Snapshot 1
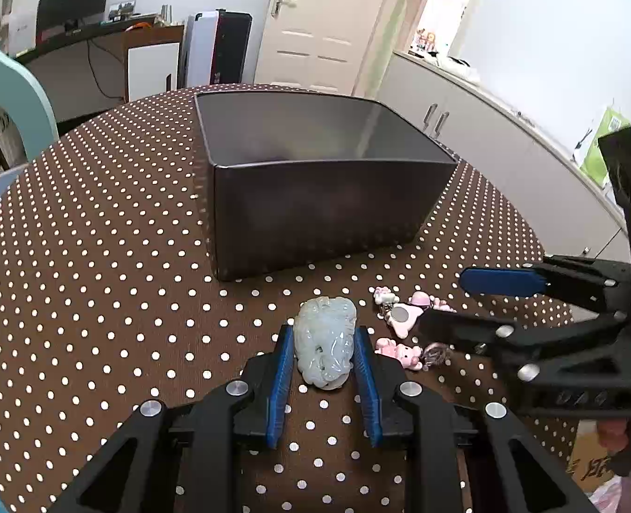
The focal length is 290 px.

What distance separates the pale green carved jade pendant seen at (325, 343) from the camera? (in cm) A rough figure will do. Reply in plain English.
12 centimetres from the camera.

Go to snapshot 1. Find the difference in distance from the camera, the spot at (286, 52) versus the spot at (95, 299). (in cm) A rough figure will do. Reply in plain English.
153 centimetres.

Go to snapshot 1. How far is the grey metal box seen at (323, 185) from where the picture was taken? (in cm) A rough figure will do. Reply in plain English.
Estimated at 12 centimetres.

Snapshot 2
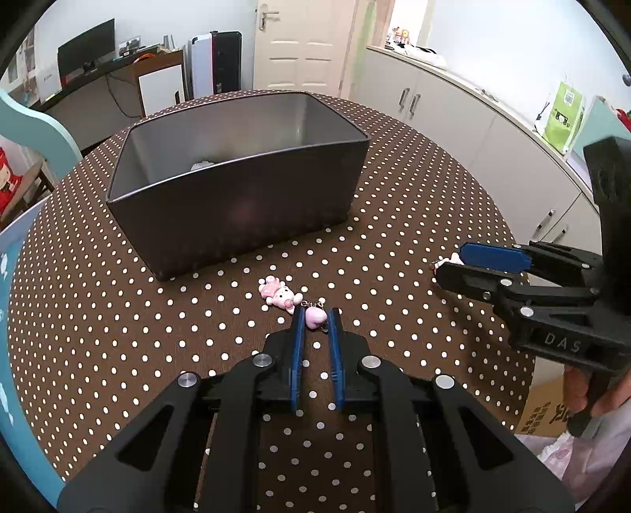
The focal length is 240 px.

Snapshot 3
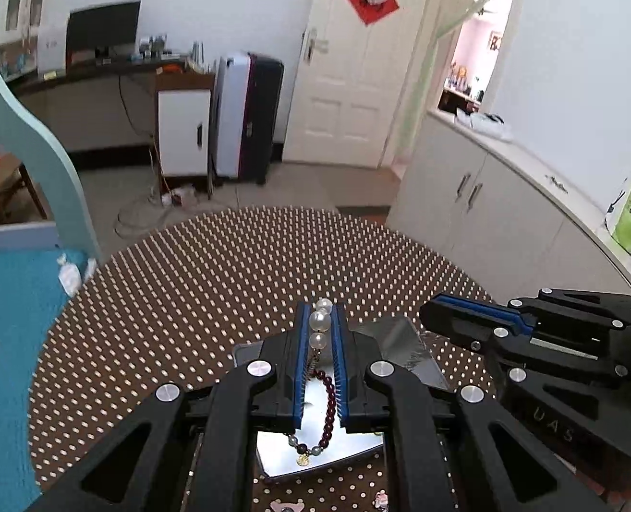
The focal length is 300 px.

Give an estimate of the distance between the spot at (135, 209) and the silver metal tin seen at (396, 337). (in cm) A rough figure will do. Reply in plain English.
Somewhere around 162 centimetres.

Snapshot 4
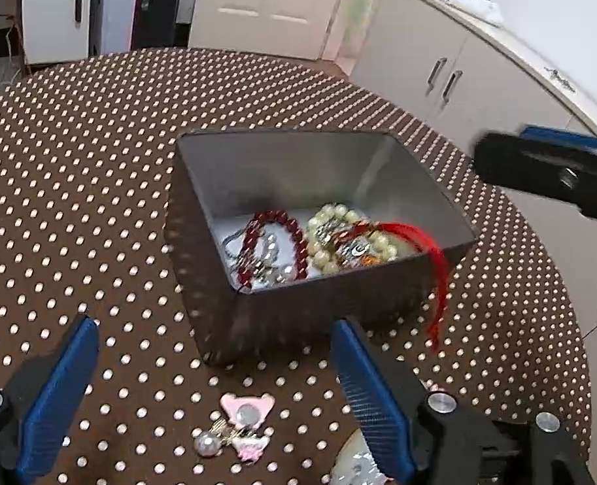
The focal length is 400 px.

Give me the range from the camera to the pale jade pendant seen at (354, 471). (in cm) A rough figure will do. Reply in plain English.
Roughly 16 centimetres.

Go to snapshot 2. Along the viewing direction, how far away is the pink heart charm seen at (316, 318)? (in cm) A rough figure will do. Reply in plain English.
It's about 12 centimetres away.

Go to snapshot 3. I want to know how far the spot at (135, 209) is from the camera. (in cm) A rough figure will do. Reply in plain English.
The spot at (135, 209) sits about 142 centimetres away.

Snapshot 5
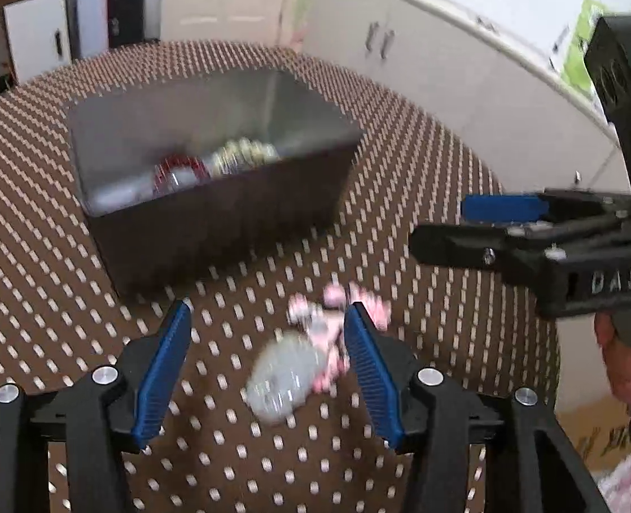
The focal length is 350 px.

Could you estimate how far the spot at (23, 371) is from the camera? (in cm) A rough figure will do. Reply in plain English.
It's about 12 centimetres away.

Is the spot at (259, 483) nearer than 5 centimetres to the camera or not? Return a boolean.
false

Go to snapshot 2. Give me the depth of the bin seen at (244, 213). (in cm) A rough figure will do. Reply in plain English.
The depth is 12 centimetres.

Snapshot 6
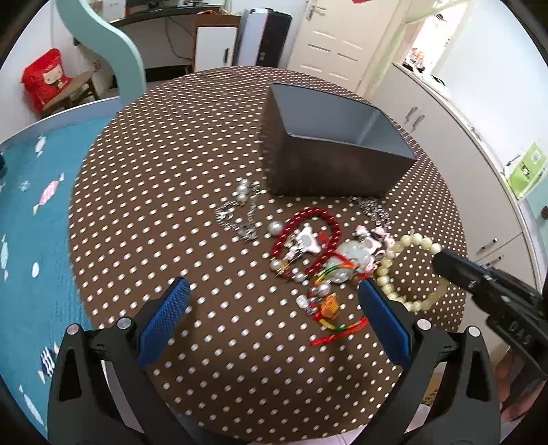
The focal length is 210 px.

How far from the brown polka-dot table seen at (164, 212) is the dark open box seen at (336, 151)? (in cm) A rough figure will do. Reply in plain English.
Best guess: 14 centimetres.

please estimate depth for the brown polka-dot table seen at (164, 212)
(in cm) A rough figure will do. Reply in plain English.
16 centimetres or so.

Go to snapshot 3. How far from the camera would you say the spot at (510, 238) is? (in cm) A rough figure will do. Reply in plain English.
83 centimetres or so.

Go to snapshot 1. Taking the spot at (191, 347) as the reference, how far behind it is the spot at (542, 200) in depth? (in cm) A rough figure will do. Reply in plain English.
By about 54 centimetres.

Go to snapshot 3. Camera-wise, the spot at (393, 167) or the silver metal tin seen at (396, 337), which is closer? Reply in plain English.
The silver metal tin seen at (396, 337), it seems.

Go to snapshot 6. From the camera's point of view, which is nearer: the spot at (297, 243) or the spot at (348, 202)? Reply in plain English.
The spot at (297, 243) is closer to the camera.

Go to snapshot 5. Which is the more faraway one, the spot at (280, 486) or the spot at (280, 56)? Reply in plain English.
It's the spot at (280, 56).

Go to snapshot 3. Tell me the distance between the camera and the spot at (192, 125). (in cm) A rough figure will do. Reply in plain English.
It's 126 centimetres away.

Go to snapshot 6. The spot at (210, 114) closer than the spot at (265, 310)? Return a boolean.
false

